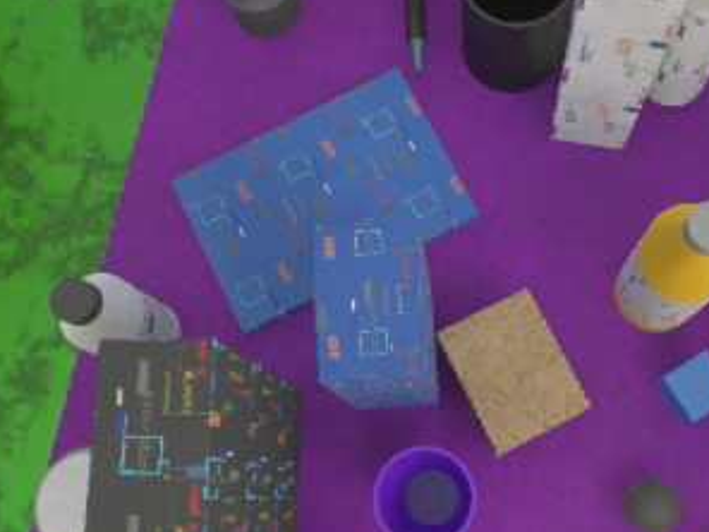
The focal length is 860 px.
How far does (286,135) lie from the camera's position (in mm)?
711

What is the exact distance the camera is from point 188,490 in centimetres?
43.1

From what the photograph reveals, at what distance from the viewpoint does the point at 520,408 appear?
22.94 inches

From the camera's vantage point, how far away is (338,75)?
2.399 feet

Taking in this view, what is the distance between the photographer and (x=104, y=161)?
5.321 feet

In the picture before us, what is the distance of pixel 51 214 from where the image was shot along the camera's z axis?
5.278ft

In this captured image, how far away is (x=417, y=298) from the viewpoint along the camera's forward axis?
1.631 ft

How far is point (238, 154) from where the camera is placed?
0.71 m

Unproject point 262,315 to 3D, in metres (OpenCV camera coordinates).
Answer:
(-0.070, 0.039, 0.675)

